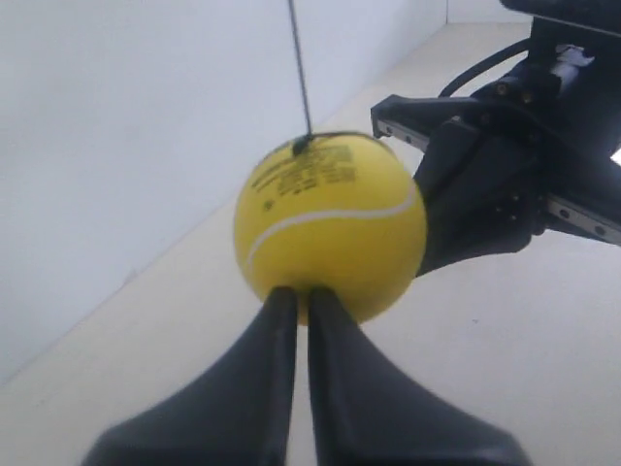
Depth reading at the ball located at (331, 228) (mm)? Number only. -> 123
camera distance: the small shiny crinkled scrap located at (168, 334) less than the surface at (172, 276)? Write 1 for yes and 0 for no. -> Small shiny crinkled scrap not visible
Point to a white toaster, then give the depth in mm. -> Not visible
